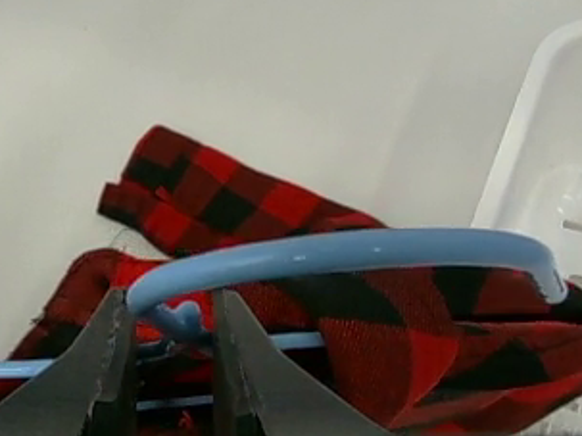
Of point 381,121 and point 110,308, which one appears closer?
point 110,308

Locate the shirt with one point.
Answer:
[423,333]

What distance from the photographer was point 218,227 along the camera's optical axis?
2.067 ft

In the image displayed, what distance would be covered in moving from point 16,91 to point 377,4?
365mm

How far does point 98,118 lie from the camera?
0.708 meters

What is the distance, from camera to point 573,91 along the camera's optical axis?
523mm

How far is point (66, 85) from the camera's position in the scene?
2.389 ft

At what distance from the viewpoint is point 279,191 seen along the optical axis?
24.86 inches

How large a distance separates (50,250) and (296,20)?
31.8cm

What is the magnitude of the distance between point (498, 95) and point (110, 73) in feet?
1.179

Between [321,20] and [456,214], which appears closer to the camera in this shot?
[456,214]

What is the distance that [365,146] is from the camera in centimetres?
66.0

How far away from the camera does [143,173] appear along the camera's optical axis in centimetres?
66.4

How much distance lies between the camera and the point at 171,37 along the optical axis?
735mm

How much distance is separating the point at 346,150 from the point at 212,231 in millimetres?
136

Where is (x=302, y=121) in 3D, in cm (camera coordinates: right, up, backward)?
(0.9, 8.6, -67.8)

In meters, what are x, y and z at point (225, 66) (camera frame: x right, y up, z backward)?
(-0.063, 0.145, -0.713)

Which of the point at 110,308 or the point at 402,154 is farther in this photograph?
the point at 402,154

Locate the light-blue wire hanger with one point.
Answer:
[367, 254]
